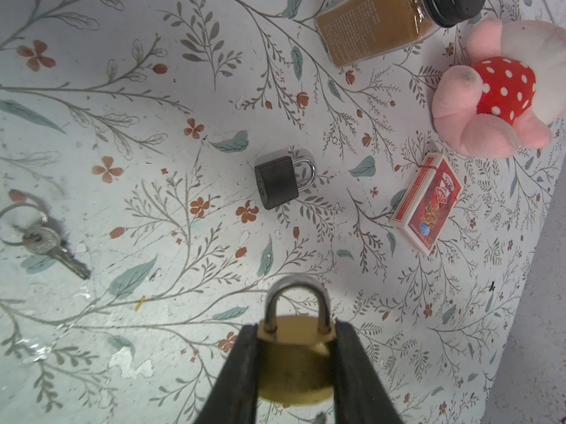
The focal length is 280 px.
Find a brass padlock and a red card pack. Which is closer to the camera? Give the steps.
Brass padlock: at (296, 381), depth ≈ 7.2 cm
Red card pack: at (434, 191), depth ≈ 30.0 cm
Comparison: 7.2 < 30.0
Closer: brass padlock
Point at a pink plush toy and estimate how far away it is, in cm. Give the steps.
Position in the image: (498, 99)
Opposite edges: (471, 156), (543, 22)
Apparent size = √((543 - 471)² + (156 - 22)²) = 152 px
Actual size ≈ 15.9 cm
Distance from the camera = focal length × actual size / apparent size = 280 × 15.9 / 152 = 29.3 cm
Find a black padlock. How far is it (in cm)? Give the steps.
Position in the image: (279, 187)
Opposite edges: (279, 157), (293, 198)
Apparent size = √((293 - 279)² + (198 - 157)²) = 43 px
Actual size ≈ 3.2 cm
Distance from the camera = focal length × actual size / apparent size = 280 × 3.2 / 43 = 20.8 cm
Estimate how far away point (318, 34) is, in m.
0.229
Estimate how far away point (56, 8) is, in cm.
14.8
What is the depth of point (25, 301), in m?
0.155
